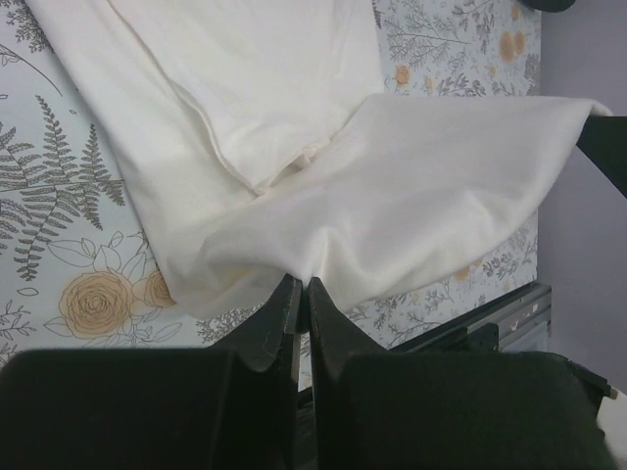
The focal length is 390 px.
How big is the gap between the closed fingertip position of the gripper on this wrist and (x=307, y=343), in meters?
0.067

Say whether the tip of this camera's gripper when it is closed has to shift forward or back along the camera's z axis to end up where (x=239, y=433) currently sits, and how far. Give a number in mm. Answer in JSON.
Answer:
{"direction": "back", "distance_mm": 110}

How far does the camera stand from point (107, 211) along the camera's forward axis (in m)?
0.229

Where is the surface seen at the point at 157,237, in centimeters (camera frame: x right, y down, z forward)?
(-9.5, -0.1, 24.6)

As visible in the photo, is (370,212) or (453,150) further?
(453,150)

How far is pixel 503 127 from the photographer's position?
0.216 m

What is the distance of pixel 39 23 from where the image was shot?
0.201 m

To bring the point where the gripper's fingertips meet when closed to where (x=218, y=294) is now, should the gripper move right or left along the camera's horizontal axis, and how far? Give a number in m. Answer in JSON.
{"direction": "left", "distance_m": 0.046}

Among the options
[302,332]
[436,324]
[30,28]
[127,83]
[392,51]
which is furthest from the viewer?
[436,324]

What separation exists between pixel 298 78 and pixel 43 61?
173 millimetres

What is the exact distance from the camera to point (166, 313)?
0.255 m

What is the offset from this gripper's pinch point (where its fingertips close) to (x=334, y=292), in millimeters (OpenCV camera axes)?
(13, 4, 6)

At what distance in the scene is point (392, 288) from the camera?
0.167m

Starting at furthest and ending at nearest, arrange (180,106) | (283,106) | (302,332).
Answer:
(283,106), (180,106), (302,332)

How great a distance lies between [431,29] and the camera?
0.410 m

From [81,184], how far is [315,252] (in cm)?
15.4

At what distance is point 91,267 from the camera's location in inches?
8.88

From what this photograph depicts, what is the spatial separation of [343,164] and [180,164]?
112mm

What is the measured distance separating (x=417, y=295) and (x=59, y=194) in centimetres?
35.0

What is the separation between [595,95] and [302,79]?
490 mm

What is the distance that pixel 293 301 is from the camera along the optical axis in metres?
0.113

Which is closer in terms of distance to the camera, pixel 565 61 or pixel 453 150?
pixel 453 150

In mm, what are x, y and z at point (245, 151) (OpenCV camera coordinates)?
(-44, -64, 282)

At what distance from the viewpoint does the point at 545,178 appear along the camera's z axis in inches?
7.77

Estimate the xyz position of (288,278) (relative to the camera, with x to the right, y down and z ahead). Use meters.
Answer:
(-0.006, 0.014, 0.138)

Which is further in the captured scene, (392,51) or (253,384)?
(392,51)

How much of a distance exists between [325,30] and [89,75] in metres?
0.192
